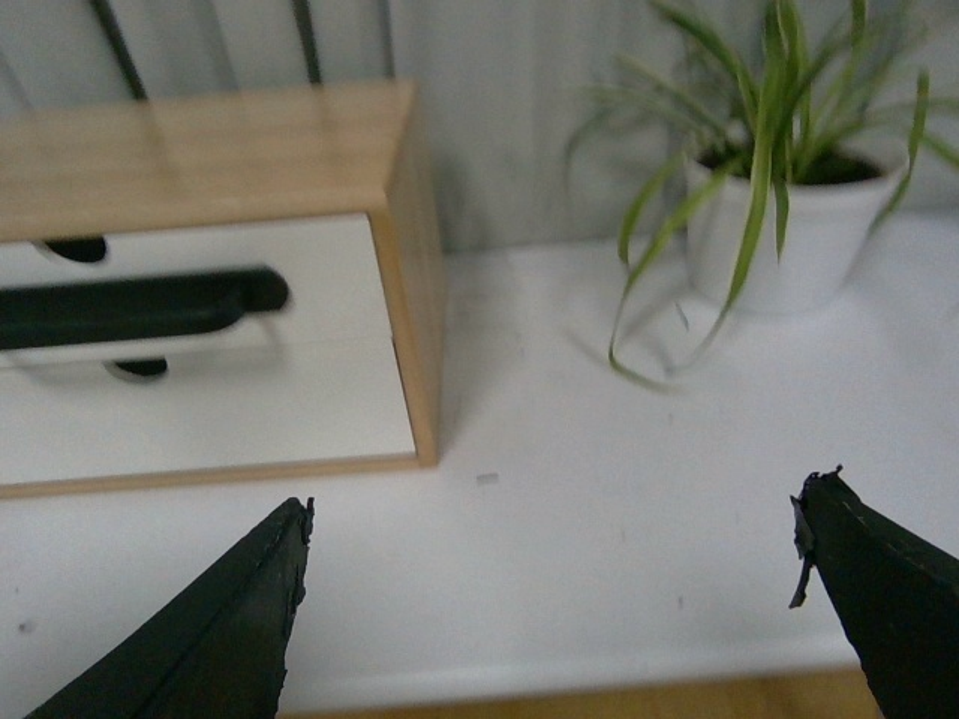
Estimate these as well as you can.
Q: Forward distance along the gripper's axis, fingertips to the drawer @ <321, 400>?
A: 24.9 centimetres
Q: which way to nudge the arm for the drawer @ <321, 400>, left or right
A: left
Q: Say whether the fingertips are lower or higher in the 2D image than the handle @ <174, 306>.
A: lower
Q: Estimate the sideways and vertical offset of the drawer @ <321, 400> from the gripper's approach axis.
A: left: 11.2 centimetres, down: 14.4 centimetres
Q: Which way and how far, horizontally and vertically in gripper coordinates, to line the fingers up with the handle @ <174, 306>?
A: left: 17.0 centimetres, down: 6.0 centimetres
